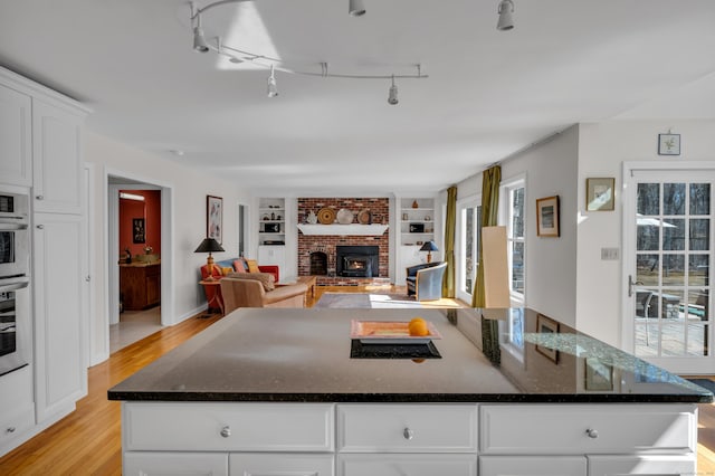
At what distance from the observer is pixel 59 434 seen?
2619 mm

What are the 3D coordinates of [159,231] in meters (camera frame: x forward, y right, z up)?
(7.33, -3.69, 0.11)

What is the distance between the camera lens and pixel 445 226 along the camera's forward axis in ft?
29.0

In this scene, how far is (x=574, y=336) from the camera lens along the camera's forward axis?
1.79 meters

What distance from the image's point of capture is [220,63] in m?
2.29

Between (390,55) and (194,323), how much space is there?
4920mm

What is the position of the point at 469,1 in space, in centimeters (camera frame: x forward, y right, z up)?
(167, 48, 100)

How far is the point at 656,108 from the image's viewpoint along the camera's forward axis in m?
3.32

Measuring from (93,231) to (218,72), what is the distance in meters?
2.56

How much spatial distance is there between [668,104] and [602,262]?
1.40 m

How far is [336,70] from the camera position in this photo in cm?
239

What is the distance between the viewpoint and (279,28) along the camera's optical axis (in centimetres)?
189

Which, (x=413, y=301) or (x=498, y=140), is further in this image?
(x=413, y=301)

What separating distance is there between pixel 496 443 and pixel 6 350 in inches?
108

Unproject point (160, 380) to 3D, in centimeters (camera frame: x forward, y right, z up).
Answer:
(126, -63, -46)

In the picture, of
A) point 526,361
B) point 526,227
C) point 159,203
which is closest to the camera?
point 526,361

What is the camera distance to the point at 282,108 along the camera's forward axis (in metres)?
3.13

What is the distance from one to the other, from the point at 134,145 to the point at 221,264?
3.02 meters

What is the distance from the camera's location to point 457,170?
6.24 m

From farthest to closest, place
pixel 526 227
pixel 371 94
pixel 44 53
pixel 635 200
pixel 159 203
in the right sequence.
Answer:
pixel 159 203 → pixel 526 227 → pixel 635 200 → pixel 371 94 → pixel 44 53

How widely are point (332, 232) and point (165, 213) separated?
15.9 ft

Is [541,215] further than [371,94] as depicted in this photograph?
Yes

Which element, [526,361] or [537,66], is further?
[537,66]
